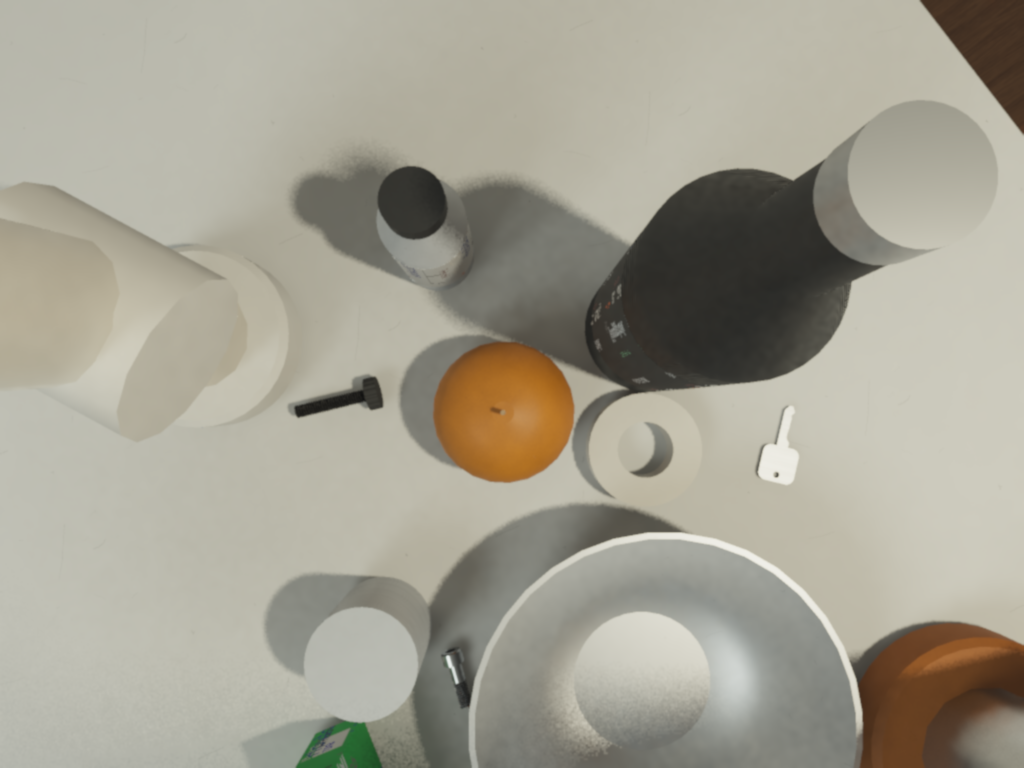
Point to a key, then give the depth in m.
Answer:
(779, 455), 0.445 m

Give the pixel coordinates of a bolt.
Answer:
(347, 399)

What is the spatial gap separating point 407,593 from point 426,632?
0.024 meters

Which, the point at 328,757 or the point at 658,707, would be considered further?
the point at 658,707

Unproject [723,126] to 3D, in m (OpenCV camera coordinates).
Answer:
(0.128, -0.156, 0.454)

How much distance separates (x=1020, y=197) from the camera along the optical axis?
452mm

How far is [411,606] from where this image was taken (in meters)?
0.413

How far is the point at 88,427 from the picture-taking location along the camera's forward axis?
0.448 meters

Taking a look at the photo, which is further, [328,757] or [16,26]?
[16,26]

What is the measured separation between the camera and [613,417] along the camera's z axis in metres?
0.430

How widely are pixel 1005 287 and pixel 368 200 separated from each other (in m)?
0.387

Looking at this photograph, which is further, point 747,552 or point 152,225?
point 152,225

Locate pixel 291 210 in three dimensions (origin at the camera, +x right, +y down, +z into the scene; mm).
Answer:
(-133, -105, 452)

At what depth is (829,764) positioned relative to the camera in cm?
38.8

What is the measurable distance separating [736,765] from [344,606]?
24.0 centimetres

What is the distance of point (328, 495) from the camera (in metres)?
0.447

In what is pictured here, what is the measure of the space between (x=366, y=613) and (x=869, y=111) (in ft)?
1.347

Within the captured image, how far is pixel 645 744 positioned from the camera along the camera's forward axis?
0.439m

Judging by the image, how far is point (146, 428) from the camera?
1.036 ft
